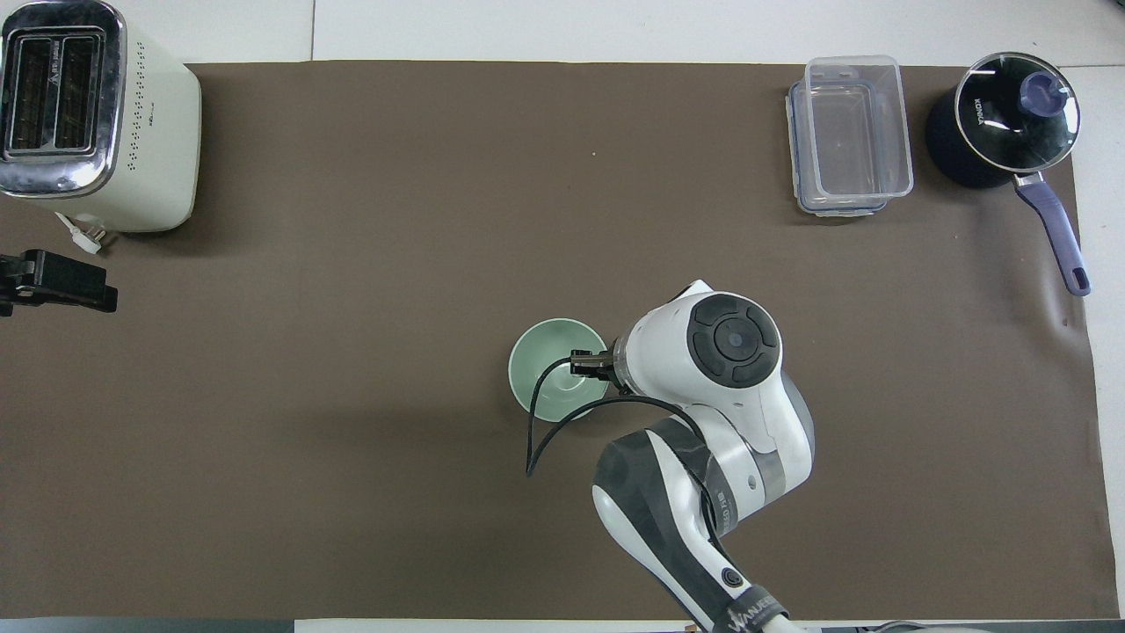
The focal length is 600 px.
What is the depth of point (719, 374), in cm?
41.2
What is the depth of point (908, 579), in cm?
81.7
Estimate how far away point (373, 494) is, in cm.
83.4
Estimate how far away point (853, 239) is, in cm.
87.3
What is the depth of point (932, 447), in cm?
83.8
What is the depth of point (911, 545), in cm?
81.7
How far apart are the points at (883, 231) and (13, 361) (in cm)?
125.6
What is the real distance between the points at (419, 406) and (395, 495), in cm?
12.5
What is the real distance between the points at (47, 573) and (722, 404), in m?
0.94
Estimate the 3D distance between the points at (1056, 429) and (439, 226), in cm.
91.8
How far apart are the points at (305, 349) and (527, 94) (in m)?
0.49
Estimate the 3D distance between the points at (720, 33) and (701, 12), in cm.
4.3
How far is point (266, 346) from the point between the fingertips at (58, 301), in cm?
33.9
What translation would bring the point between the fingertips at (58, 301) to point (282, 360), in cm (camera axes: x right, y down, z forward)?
3.7, 7.5, 33.1
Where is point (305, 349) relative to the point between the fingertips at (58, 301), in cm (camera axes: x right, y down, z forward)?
6.8, 5.9, 33.4
